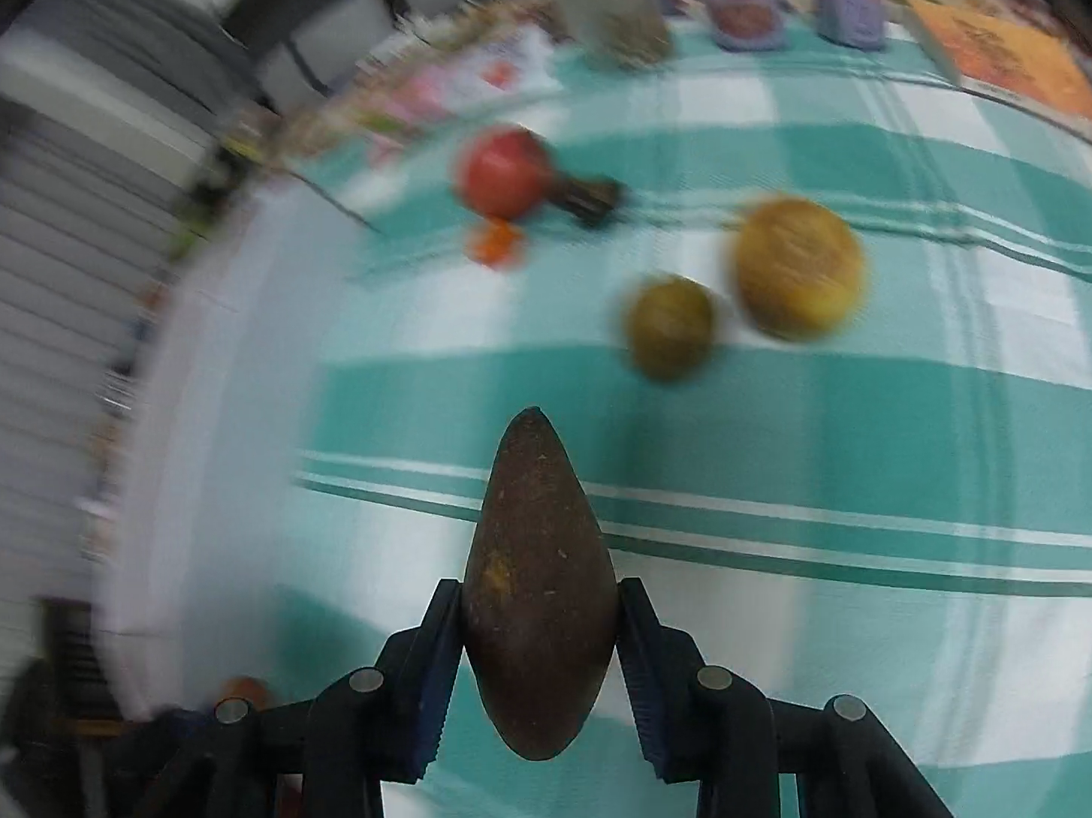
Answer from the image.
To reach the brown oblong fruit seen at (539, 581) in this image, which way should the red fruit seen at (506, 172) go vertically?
Down.

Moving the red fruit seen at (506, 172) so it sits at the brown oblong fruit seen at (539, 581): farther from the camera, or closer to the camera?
Closer.

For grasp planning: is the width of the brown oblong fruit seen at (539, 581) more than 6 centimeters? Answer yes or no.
No.

